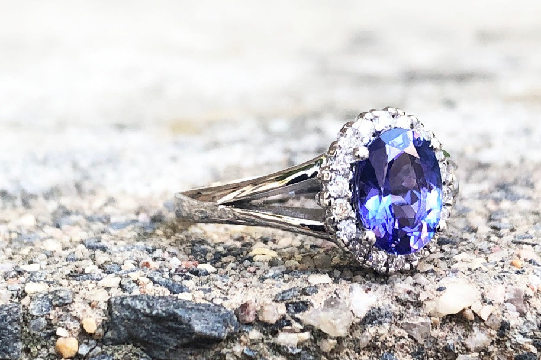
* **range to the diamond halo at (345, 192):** 69 mm
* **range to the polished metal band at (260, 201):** 75 mm
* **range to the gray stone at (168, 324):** 64 mm
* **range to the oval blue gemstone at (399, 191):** 70 mm
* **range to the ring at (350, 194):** 69 mm
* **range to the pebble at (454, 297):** 66 mm
